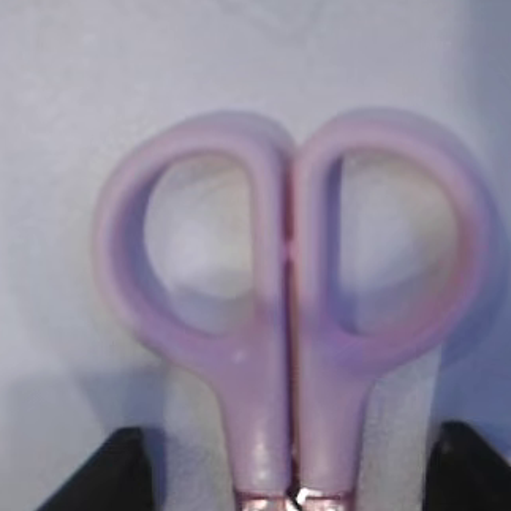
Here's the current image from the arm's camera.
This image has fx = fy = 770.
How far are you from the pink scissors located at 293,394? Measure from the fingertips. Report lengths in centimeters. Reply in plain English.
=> Distance from the fingertips to the pink scissors located at 293,394: 1.3 cm.
